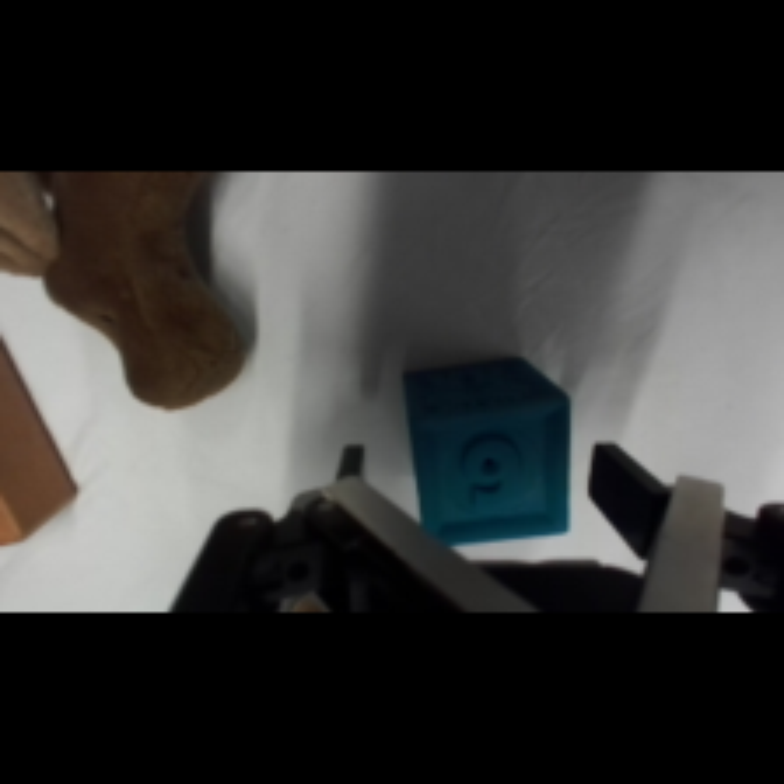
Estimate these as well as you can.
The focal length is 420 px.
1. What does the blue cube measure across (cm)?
Around 5.7 cm across.
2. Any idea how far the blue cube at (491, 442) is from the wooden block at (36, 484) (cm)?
Roughly 20.1 cm in a straight line.
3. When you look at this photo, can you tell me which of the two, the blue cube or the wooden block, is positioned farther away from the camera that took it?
The wooden block is deeper.
